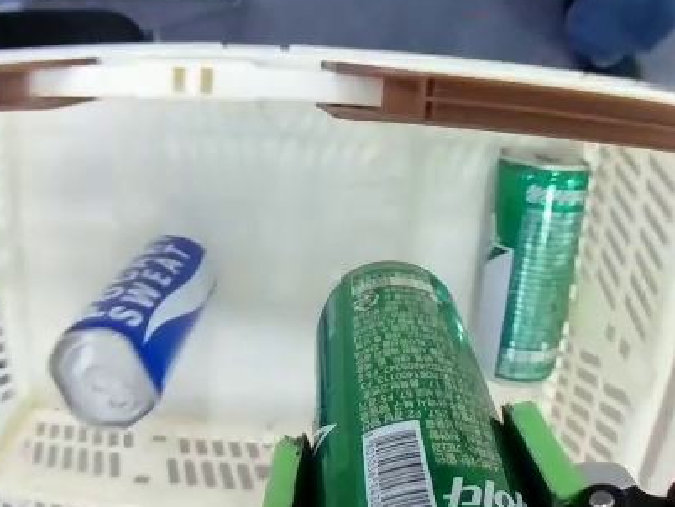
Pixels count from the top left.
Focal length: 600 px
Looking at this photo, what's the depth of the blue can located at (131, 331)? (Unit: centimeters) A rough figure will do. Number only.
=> 26
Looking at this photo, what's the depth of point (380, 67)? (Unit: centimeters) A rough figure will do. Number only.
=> 14
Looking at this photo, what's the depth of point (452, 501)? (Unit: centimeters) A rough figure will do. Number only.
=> 10
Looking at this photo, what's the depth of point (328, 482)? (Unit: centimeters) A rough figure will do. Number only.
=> 12
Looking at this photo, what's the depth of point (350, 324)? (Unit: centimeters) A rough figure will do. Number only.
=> 16
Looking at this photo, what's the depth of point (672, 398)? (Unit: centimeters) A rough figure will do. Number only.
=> 22
